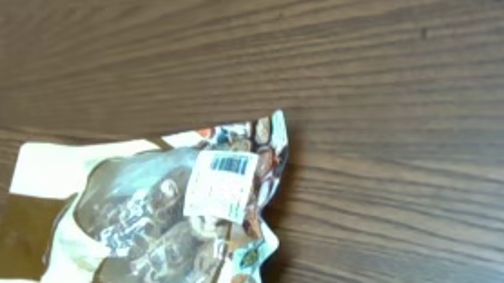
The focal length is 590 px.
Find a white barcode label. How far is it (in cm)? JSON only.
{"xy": [218, 189], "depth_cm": 36.2}
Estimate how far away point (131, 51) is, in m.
0.492
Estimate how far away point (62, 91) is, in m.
0.521
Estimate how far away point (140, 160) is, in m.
0.411
